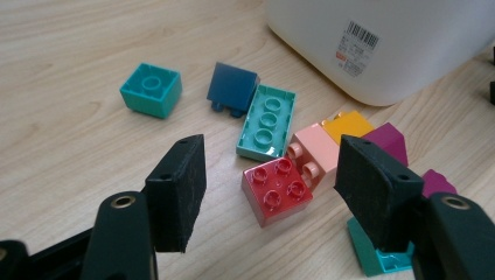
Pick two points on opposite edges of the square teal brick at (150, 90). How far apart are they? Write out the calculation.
Actual span ≈ 3.6 cm
Edges: (144, 112), (157, 67)
Span in pixels = √((157 − 144)² + (112 − 67)²) = 47 px
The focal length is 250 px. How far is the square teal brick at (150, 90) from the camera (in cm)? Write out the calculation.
Distance from the camera = focal length × actual span / span in pixels = 250 × 3.6 / 47 = 19.1 cm
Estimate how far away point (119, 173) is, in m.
0.164
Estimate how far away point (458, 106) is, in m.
0.231
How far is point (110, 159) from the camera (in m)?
0.169
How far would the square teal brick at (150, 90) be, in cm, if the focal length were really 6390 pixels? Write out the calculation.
Distance from the camera = focal length × actual span / span in pixels = 6390 × 3.6 / 47 = 489.4 cm
